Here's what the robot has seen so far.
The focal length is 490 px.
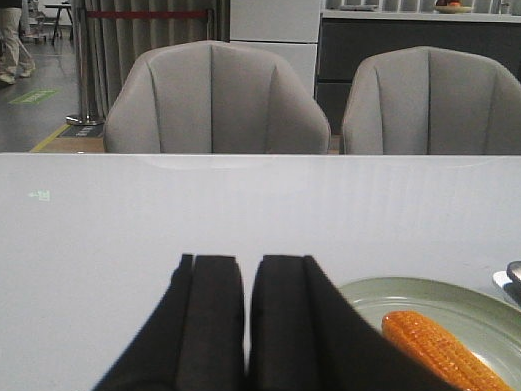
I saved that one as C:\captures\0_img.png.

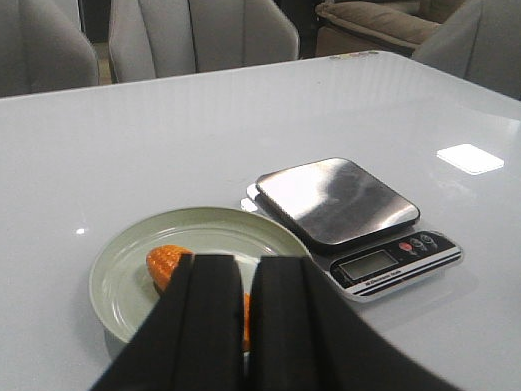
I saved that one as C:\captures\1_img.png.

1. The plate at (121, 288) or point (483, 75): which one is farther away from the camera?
Point (483, 75)
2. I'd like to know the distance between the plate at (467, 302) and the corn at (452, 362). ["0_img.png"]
119 millimeters
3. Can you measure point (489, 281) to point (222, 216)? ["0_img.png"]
315 millimeters
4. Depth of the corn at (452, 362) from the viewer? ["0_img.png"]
334 millimeters
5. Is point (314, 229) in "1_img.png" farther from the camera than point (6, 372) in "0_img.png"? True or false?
True
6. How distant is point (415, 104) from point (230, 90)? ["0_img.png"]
451 millimeters
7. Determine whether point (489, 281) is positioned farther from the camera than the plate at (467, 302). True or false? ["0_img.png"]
True
